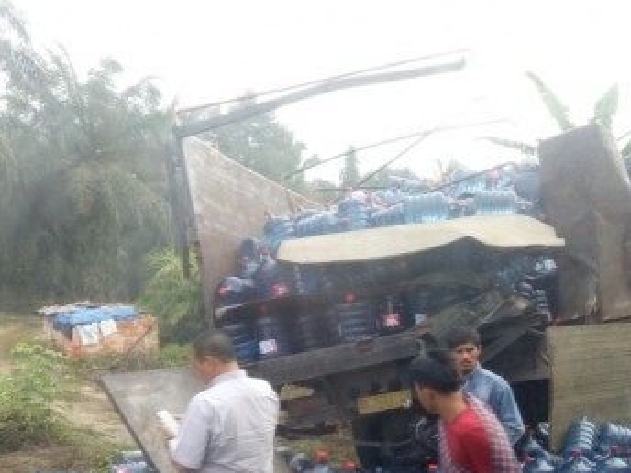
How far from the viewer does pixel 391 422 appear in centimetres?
681

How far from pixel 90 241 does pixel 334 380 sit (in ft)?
88.6

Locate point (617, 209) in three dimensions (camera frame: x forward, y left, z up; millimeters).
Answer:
(6762, -2884, 264)

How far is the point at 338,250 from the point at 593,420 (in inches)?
119

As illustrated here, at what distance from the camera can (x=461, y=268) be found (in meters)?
6.56

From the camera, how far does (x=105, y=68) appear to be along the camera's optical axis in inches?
1380

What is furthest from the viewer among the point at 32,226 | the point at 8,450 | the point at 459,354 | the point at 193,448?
the point at 32,226

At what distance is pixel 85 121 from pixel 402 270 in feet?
94.9

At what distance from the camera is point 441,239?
5.72m

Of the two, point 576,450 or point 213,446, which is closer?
point 213,446

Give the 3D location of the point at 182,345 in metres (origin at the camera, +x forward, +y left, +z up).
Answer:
(15.99, 2.80, -2.35)

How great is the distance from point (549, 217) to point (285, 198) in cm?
292

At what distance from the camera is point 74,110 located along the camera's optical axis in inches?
1290

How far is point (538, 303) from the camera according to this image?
23.1ft

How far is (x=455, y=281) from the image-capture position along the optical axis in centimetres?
641

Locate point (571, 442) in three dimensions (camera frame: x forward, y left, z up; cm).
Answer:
(626, -231, -186)

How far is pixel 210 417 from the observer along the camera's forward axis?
3.31 m

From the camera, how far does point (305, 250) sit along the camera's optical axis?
5.93 meters

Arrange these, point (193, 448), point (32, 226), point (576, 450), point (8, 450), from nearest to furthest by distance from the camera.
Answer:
point (193, 448)
point (576, 450)
point (8, 450)
point (32, 226)

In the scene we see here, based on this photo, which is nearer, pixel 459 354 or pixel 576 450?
pixel 459 354

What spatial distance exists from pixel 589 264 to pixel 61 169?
94.4ft

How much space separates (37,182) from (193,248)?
2687 cm
